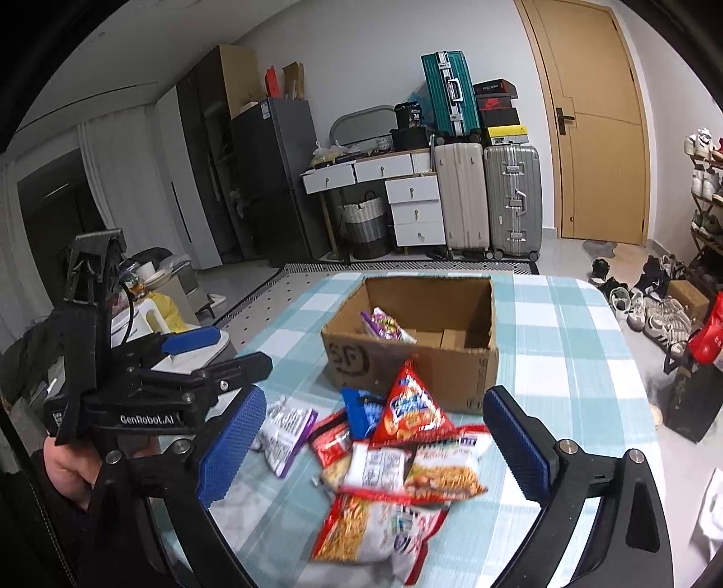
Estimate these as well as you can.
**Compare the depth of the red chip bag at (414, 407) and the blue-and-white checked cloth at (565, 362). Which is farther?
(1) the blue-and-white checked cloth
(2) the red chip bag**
(1)

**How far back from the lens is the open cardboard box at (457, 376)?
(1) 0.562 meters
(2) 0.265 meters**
(2)

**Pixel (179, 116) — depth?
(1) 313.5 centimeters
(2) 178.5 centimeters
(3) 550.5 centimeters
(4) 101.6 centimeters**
(2)

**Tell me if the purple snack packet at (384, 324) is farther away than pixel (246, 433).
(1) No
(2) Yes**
(2)

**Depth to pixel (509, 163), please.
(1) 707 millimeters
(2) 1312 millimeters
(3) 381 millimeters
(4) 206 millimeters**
(2)

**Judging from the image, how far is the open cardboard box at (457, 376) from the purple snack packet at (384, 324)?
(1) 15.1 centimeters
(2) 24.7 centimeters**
(1)

